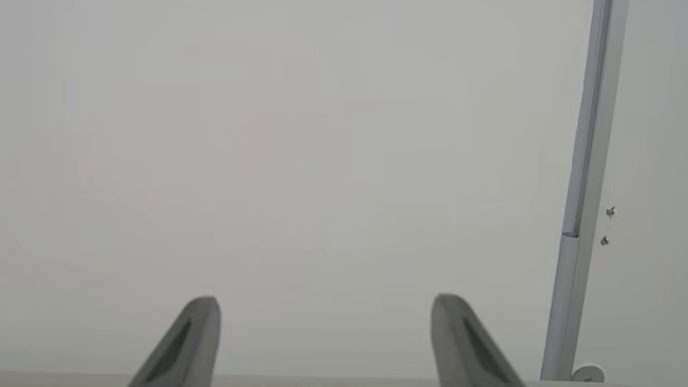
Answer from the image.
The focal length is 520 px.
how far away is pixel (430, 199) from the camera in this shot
around 62.9 centimeters
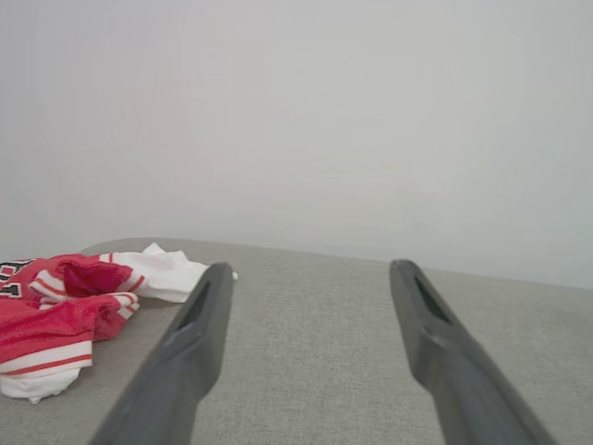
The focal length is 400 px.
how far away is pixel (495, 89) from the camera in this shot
around 53.4 centimeters
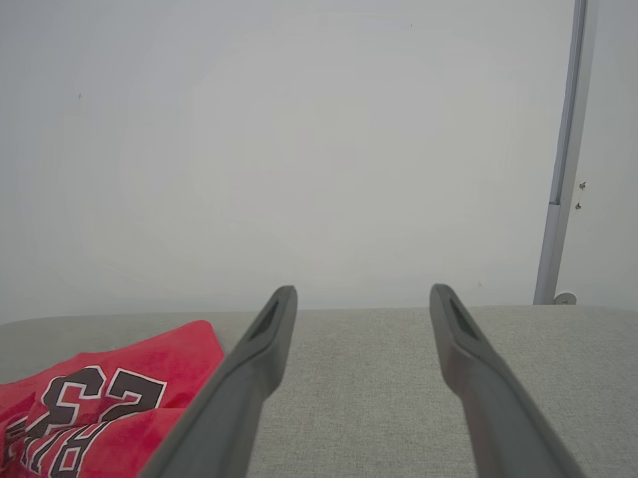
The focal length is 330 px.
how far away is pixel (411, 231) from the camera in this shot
around 58.2 centimeters
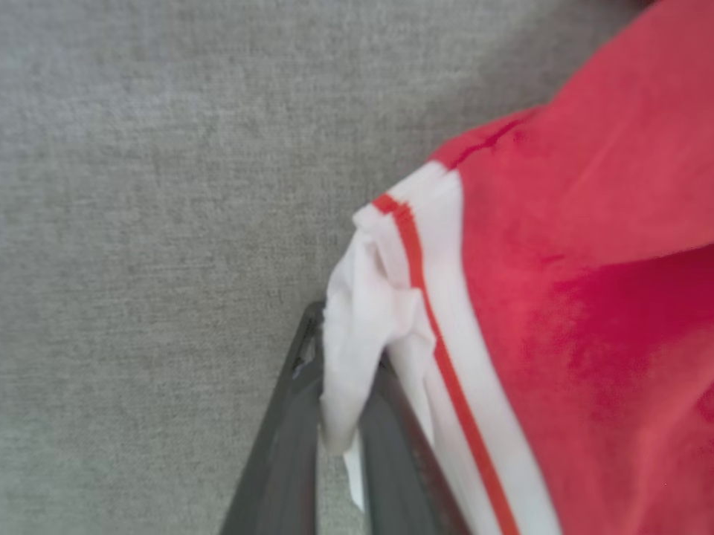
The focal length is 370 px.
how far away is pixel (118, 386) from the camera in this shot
around 9.2 centimeters
